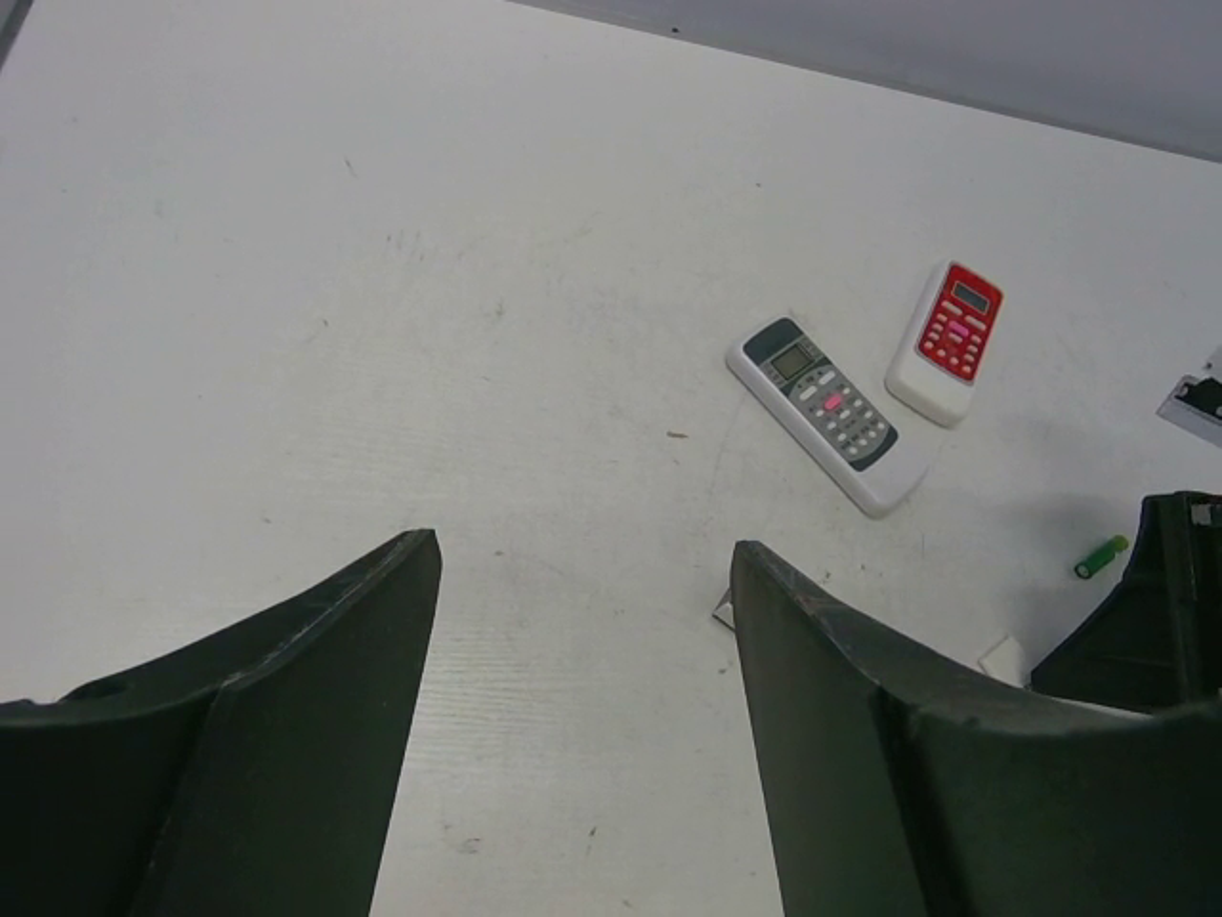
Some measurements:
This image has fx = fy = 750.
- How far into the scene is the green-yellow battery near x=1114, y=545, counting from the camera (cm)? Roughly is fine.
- Close to 46 centimeters.
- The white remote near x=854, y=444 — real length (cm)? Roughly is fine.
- I'd put the white remote near x=854, y=444 at 13 centimeters.
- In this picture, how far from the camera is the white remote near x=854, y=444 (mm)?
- 432 millimeters or so.
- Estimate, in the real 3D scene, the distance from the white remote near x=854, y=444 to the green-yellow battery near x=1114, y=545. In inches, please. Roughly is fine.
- About 7 inches.
